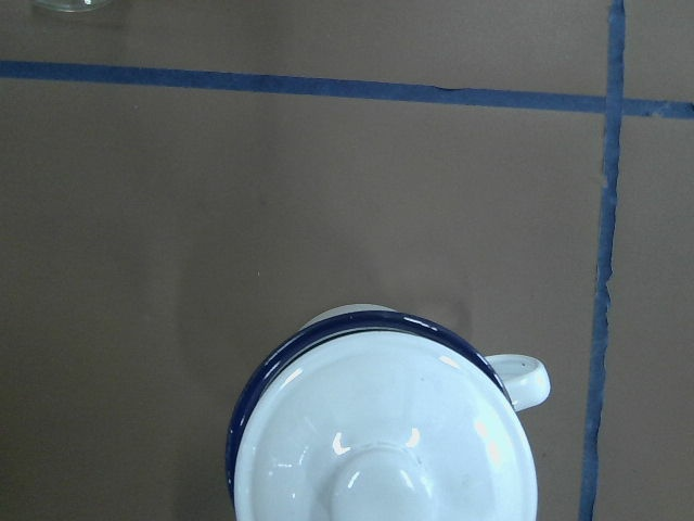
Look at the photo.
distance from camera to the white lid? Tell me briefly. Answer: Maybe 0.163m.
